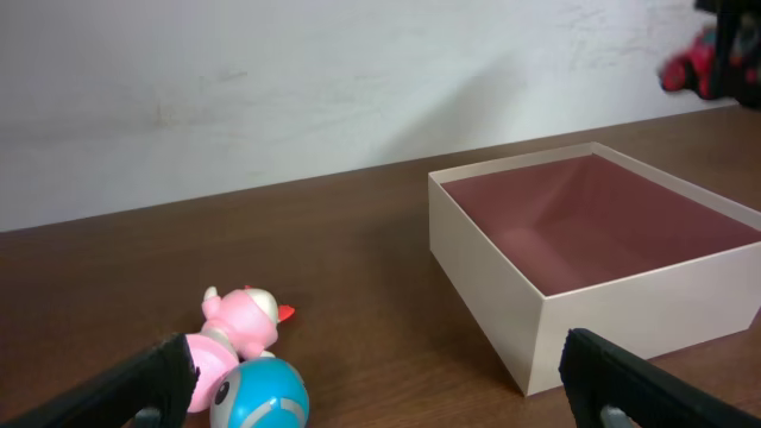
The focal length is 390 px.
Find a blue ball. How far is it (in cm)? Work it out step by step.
Position in the image: (259, 397)
Endpoints: (217, 392), (306, 392)
Apparent size = 306 - 217 = 89 px
Actual size ≈ 5.3 cm
Depth = focal length × actual size / apparent size = 390 × 5.3 / 89 = 23.2 cm
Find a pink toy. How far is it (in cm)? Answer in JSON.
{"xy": [244, 314], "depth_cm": 30.5}
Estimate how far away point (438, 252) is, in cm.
40.3
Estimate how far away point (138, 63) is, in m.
0.504
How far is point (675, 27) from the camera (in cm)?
65.9
